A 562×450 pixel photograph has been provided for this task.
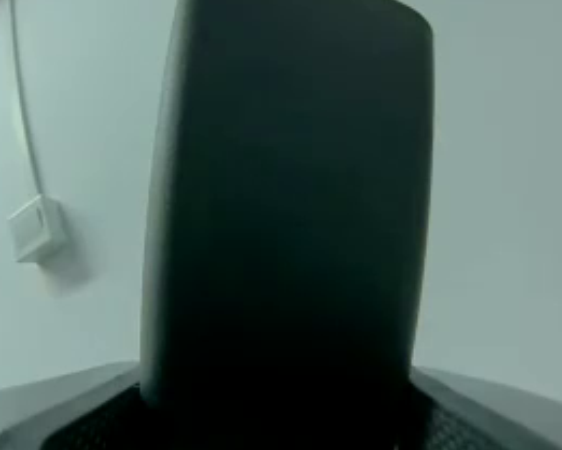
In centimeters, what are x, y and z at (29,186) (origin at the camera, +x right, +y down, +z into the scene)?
(-46.7, -6.5, 51.0)

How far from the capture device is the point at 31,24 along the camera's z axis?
23.11 inches

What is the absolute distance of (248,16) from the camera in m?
0.074

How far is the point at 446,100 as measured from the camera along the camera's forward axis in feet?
1.436

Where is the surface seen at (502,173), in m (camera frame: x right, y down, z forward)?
(0.319, -0.070, 0.411)

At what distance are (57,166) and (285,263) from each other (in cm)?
59.6

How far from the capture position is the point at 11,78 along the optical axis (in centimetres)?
56.5

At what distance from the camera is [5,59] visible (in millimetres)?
583

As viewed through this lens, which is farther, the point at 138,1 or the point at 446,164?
the point at 138,1

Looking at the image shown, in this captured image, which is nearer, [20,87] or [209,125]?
[209,125]

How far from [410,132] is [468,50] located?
0.512 metres

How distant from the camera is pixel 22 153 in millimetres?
525

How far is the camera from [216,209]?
77mm

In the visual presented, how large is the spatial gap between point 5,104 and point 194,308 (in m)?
0.807

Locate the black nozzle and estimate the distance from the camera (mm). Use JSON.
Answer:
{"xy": [283, 246], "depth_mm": 82}

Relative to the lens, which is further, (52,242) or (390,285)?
(52,242)

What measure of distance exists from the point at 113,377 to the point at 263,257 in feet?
0.193

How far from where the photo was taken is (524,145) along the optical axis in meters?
0.411
